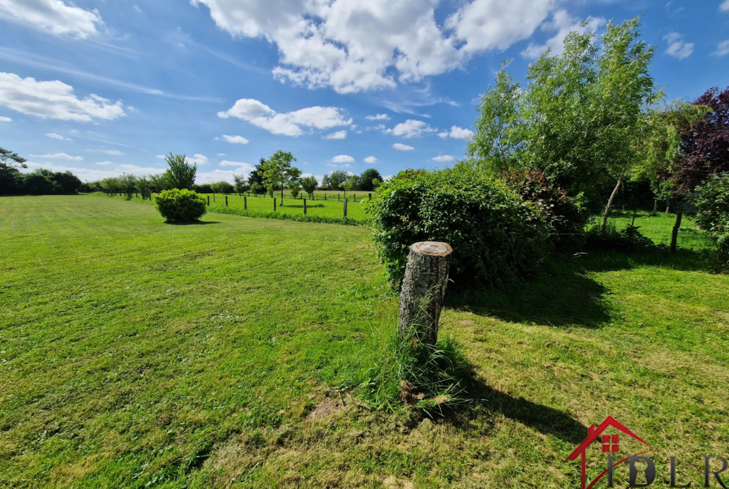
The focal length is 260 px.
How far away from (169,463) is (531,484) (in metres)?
2.59

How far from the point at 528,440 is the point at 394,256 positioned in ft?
10.4

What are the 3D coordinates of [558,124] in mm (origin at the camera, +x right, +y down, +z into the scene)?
(6708, -4156, 9016)

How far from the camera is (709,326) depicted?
148 inches

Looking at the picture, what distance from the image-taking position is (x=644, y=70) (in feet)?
28.3

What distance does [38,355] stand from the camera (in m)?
3.01

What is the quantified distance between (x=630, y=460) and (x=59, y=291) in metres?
7.99

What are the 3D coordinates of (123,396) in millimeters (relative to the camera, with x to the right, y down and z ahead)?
(-2309, 1454, 2494)

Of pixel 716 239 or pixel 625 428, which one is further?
pixel 716 239

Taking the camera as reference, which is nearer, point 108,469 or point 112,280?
point 108,469

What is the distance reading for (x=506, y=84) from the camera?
13.4 metres

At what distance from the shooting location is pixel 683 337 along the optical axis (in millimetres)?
3531

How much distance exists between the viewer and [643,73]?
8680 mm

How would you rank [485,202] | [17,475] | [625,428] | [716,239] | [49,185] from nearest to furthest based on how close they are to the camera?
[17,475]
[625,428]
[485,202]
[716,239]
[49,185]

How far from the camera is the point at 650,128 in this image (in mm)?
9188

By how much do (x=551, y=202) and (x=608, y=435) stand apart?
668cm

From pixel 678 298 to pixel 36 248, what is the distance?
611 inches

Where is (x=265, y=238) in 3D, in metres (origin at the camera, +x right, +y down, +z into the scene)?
(-3.85, -0.22, 10.11)

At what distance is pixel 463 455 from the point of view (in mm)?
1992

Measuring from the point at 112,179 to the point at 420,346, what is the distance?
72701 mm

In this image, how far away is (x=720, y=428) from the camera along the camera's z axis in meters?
2.18

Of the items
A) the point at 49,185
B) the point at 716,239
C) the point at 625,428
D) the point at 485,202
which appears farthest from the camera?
the point at 49,185

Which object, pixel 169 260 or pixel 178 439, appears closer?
pixel 178 439
